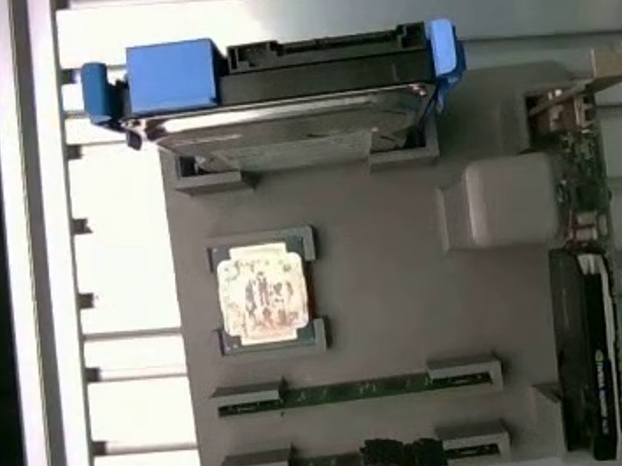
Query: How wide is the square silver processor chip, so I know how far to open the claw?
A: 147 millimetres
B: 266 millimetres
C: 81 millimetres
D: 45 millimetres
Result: D
